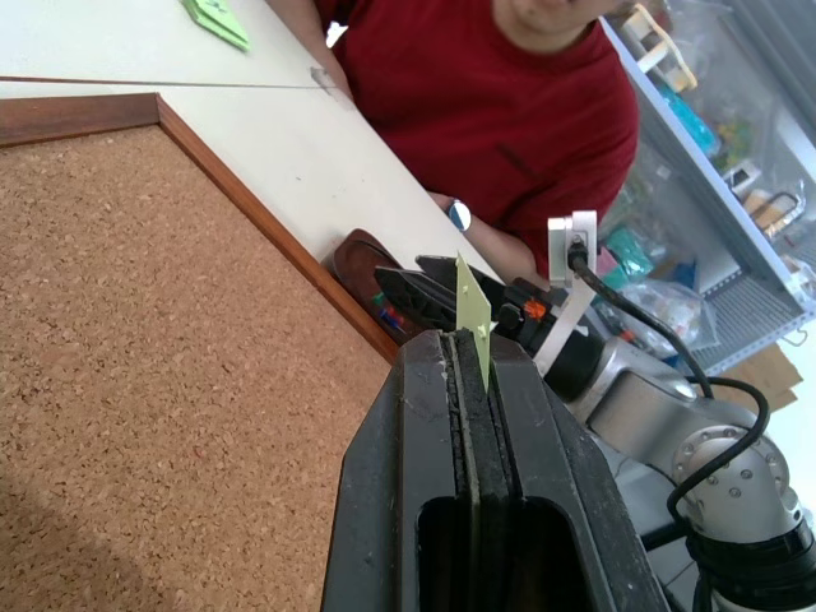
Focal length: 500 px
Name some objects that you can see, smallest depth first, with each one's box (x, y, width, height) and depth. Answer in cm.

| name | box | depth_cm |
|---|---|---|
| cork board | [0, 126, 388, 485] | 16.5 |
| wristwatch | [448, 199, 24, 34] | 73.7 |

